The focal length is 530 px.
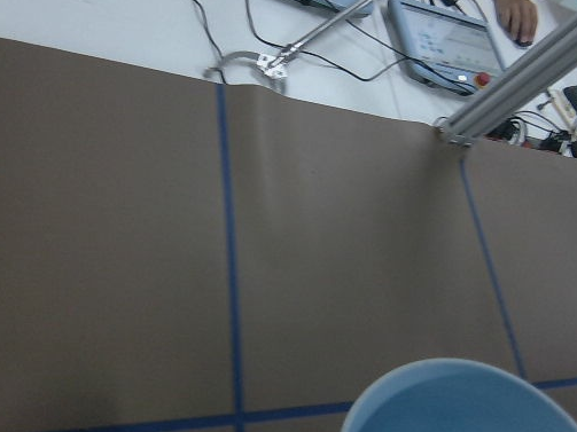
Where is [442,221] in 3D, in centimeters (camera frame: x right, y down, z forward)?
(21.7, 0.8, 74.8)

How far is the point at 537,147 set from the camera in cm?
110.6

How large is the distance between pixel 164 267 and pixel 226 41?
468 millimetres

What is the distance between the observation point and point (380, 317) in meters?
0.62

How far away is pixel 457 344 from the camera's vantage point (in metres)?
0.66

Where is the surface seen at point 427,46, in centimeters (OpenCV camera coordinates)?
(28.5, -34.9, 108.0)

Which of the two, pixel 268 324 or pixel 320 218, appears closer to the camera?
pixel 268 324

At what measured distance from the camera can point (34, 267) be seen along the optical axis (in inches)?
18.61

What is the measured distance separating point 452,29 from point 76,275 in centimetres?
98.6

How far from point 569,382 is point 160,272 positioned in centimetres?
57.6

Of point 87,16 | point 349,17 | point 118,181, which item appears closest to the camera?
point 118,181

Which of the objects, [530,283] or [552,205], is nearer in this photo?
[530,283]

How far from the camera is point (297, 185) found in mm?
654

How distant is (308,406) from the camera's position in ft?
1.76

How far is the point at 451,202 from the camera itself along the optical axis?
776 mm

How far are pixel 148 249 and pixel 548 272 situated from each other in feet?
2.00

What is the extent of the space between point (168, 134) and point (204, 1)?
38.4 cm

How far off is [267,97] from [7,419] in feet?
1.49

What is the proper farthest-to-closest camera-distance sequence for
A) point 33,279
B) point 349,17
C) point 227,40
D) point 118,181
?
point 349,17, point 227,40, point 118,181, point 33,279

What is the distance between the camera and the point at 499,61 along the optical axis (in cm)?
118.7

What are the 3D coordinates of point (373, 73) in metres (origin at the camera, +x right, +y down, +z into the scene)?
(0.161, -0.270, 1.000)

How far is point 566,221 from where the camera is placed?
89.5cm
